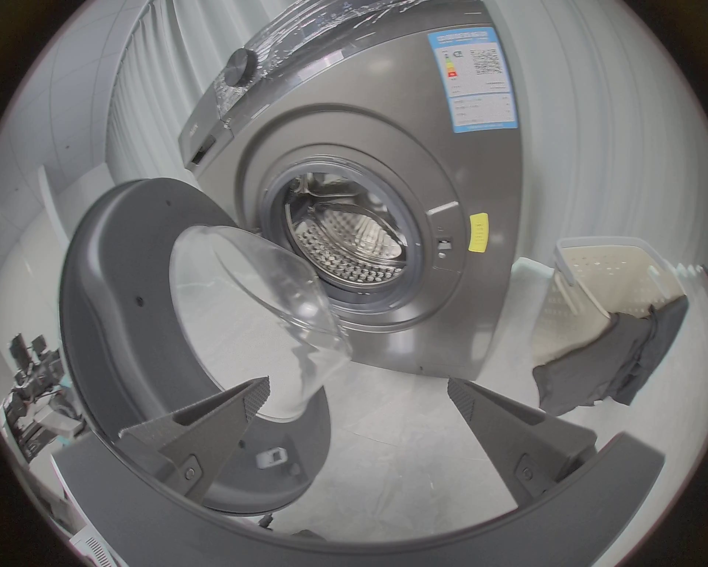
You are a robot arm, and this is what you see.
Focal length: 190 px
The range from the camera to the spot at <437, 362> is 45 centimeters.
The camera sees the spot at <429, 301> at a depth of 33 centimeters.
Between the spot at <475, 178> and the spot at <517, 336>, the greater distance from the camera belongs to the spot at <517, 336>.
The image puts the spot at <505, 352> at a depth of 50 centimeters.
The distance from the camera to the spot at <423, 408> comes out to 48 centimeters.
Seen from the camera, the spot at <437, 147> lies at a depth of 17 centimeters.
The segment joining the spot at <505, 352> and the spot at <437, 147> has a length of 63 centimeters.
